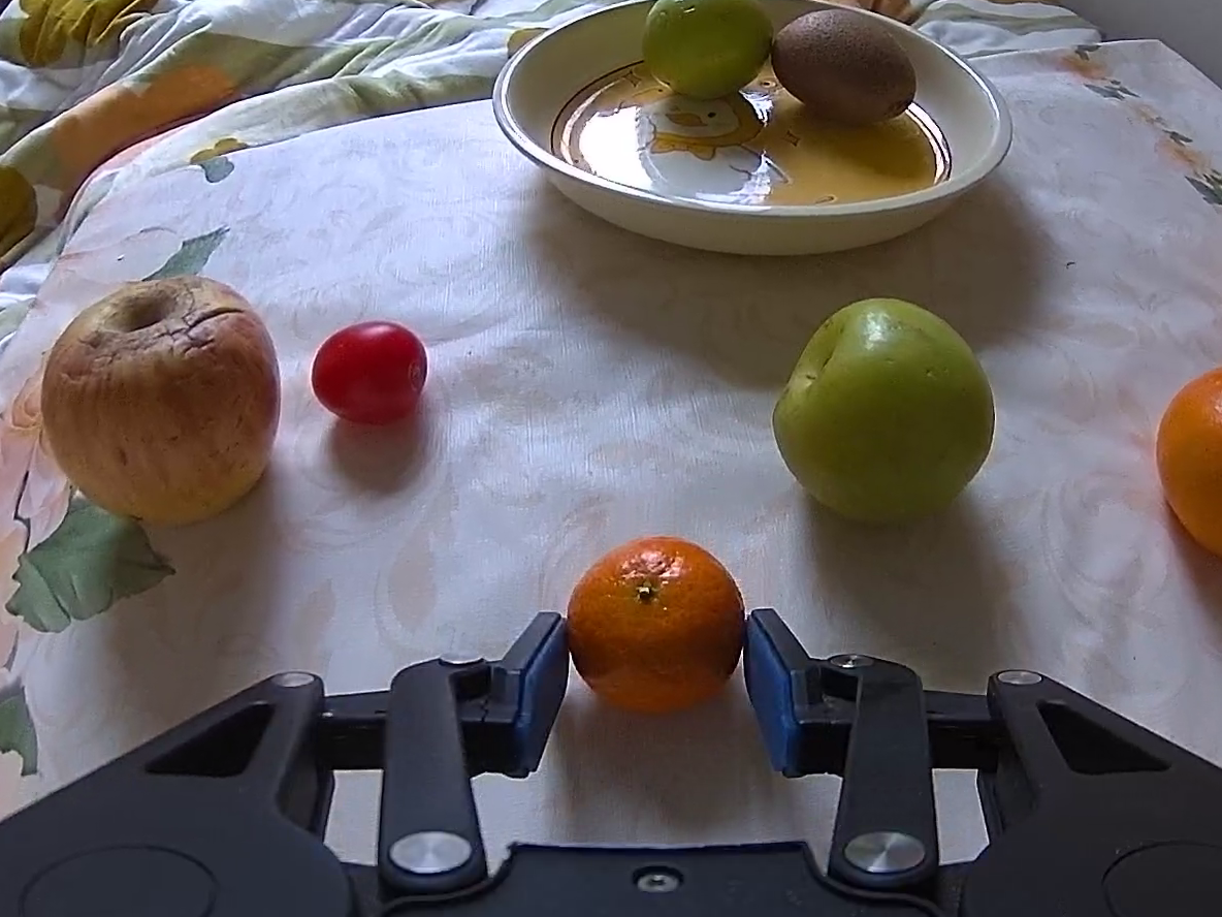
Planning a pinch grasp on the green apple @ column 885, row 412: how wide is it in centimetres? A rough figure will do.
5 cm
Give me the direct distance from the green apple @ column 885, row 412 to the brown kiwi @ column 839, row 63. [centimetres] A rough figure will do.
18 cm
